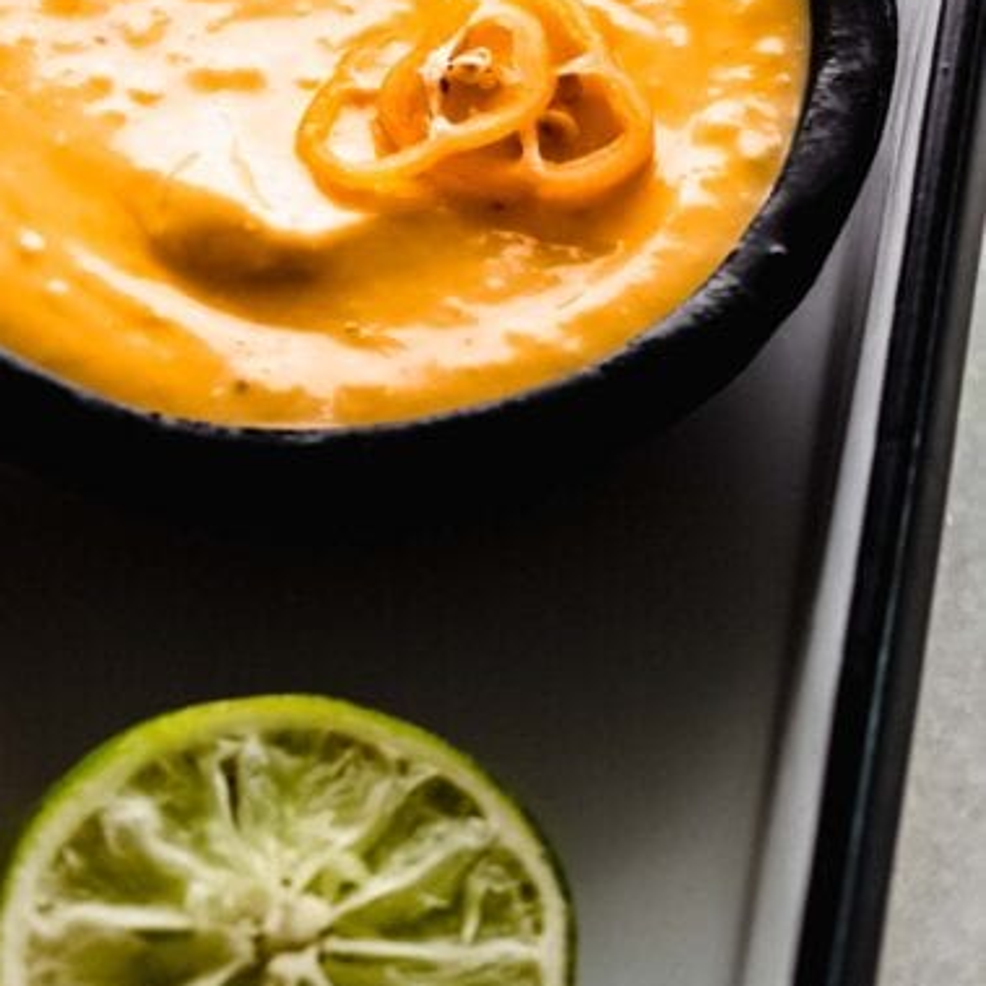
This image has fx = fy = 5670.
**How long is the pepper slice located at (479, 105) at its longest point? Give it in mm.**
33

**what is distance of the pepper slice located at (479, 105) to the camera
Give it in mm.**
540

